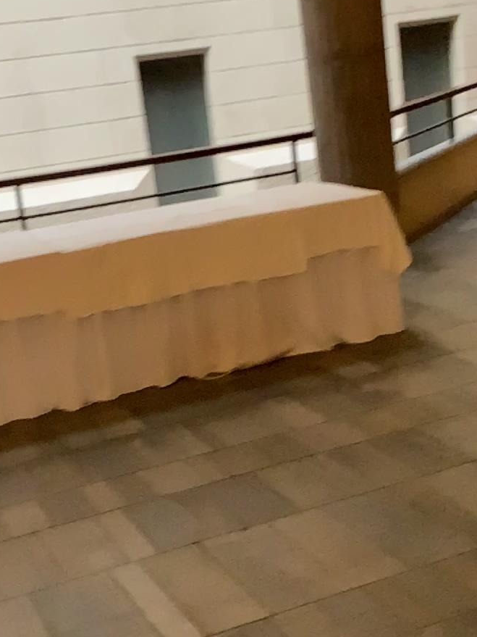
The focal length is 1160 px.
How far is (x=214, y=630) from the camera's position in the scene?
317cm

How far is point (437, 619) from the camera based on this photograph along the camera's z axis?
306cm

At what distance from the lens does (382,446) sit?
4.39m

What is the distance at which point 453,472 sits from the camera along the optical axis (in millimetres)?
4040

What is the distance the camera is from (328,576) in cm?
340
